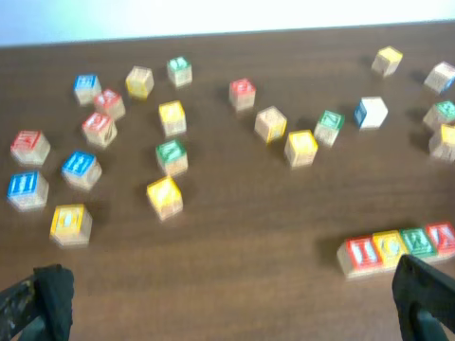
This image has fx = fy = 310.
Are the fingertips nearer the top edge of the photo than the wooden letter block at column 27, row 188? no
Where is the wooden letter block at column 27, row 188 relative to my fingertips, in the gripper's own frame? 22.1 cm to the left / 9.9 cm down / 23.1 cm forward
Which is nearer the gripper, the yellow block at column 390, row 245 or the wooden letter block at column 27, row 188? yellow block
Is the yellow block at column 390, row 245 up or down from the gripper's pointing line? down
